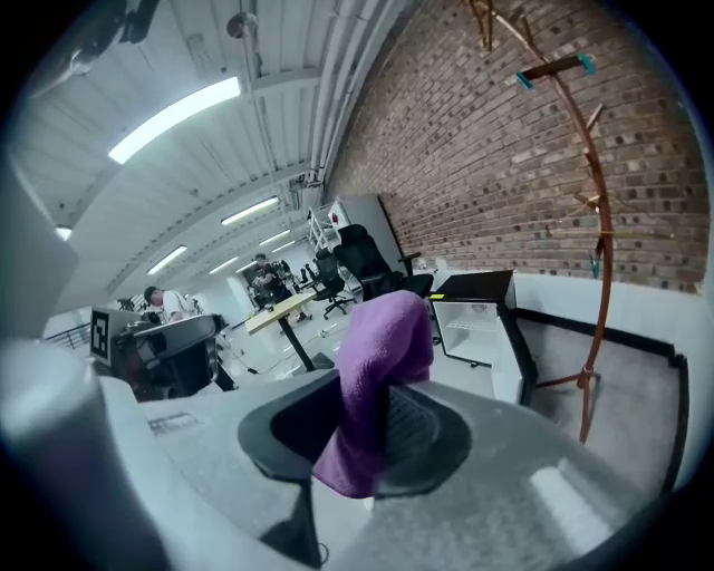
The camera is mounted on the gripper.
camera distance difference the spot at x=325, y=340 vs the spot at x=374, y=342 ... 1.96 metres
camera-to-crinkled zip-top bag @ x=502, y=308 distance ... not in frame
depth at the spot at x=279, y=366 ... 1.90 metres
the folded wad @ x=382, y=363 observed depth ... 0.09 metres
